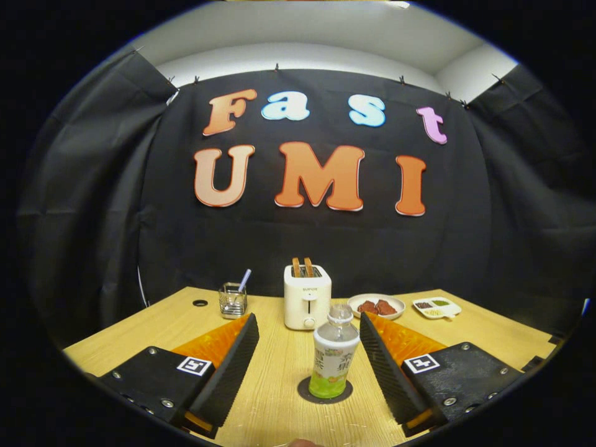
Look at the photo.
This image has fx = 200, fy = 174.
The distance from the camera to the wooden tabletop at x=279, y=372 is 0.295 metres.
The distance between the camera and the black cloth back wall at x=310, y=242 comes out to 0.820 metres.
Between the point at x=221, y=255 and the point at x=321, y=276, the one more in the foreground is the point at x=321, y=276.
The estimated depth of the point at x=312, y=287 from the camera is 0.478 metres.
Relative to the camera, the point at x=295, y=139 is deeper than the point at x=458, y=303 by 0.316 metres.
